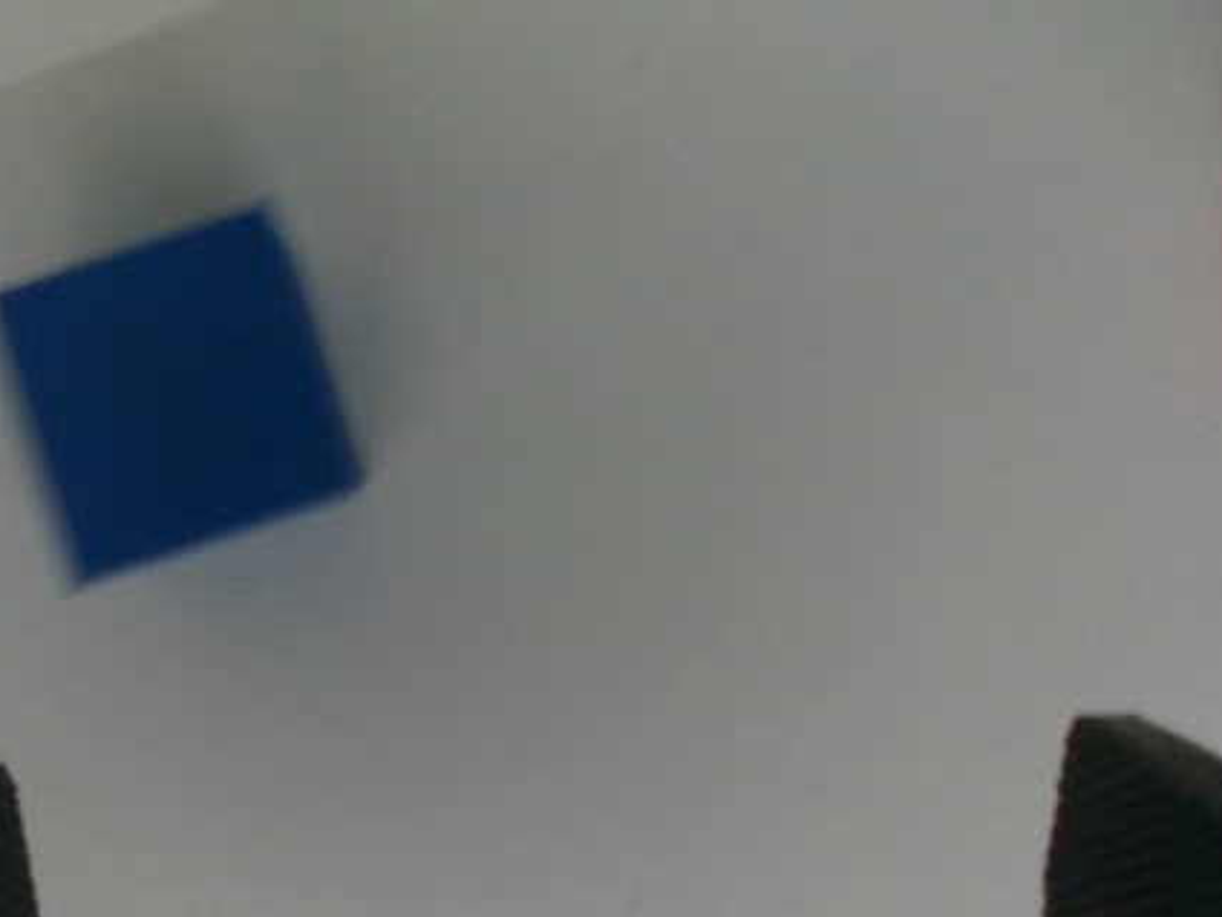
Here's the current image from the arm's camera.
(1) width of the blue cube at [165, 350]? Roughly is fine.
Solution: About 5 cm across.
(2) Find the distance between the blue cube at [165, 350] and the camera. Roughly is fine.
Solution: Looks like 21 cm.
